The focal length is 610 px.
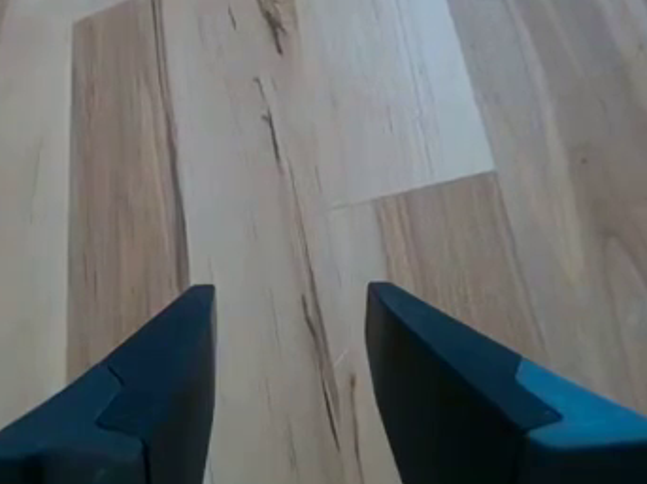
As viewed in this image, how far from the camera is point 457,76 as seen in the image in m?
0.17

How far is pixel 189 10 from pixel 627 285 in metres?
0.16

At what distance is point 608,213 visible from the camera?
0.15 meters

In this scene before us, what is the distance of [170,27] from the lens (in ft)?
0.68

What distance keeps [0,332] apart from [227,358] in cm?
8.4

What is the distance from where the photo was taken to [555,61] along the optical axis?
0.17 metres

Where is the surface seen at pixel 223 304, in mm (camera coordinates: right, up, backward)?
(-29, -18, -173)

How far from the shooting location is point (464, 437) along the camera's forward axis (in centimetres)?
7.4

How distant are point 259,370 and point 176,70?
0.10m

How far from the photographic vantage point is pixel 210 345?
0.290 ft

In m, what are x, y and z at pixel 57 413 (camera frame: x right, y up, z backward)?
(-0.027, -0.017, -0.060)

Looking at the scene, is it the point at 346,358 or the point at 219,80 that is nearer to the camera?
the point at 346,358

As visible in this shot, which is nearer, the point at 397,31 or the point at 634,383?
the point at 634,383

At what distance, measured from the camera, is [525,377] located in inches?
2.97

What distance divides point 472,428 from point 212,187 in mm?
129

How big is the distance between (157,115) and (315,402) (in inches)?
4.18

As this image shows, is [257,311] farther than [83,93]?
No

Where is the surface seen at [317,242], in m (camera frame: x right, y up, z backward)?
(-0.002, 0.000, -0.171)

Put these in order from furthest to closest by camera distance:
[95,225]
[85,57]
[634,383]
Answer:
1. [85,57]
2. [95,225]
3. [634,383]

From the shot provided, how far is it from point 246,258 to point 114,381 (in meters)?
0.11

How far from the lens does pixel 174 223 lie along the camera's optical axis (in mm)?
185

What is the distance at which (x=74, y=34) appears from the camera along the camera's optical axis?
22.1 centimetres

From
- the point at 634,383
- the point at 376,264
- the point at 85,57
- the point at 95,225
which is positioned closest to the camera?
the point at 634,383
